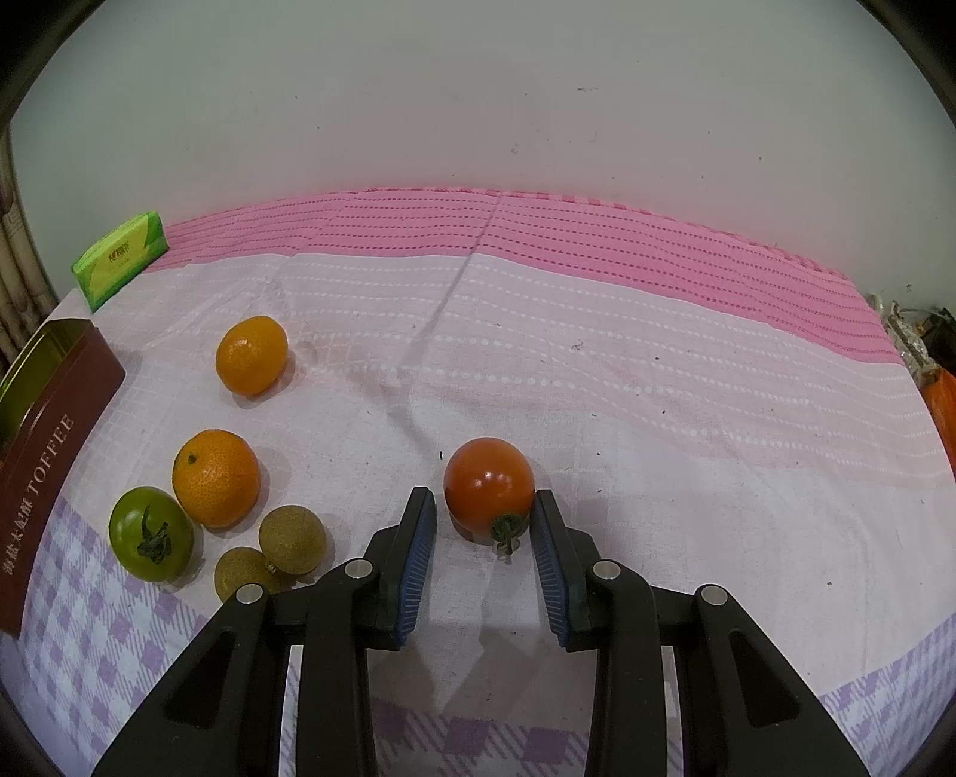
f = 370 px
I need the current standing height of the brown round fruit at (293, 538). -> about 0.7 inches
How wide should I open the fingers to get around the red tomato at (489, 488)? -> about 1.1 inches
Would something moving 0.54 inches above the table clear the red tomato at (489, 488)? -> no
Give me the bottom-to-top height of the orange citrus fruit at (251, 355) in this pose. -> about 1.1 inches
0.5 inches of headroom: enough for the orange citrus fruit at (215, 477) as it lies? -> no
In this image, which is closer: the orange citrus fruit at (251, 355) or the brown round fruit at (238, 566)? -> the brown round fruit
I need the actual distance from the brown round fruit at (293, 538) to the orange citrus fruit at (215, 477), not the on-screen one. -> about 1.6 inches
